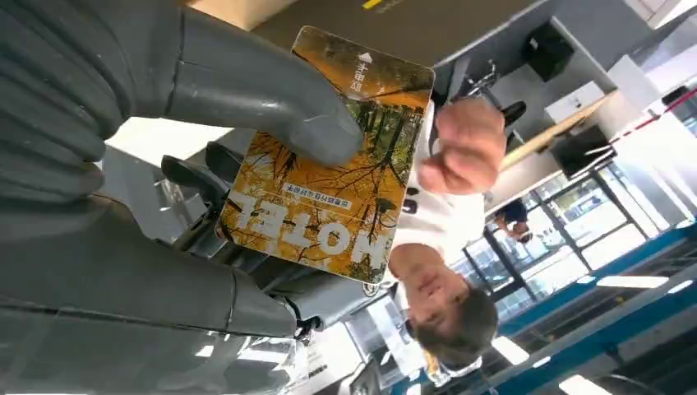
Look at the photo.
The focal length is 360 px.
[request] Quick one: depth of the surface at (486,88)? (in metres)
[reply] Close to 2.921 metres.
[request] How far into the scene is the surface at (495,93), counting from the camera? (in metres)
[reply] That's 2.902 metres.
